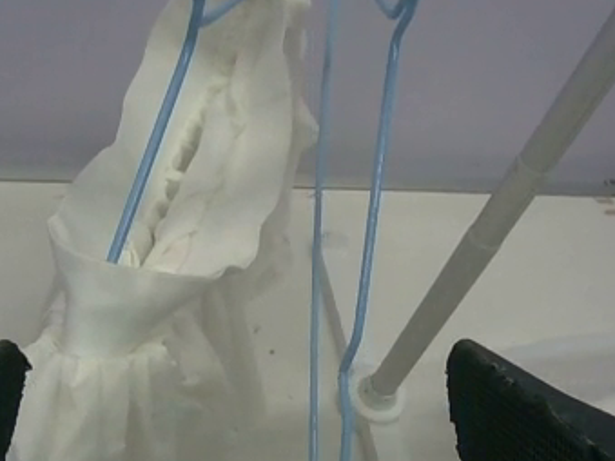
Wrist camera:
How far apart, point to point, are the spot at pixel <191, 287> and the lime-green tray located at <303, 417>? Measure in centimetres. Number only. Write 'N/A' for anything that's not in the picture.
N/A

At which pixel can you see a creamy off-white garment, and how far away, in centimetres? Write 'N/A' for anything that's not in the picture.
<127, 452>, 26.0 centimetres

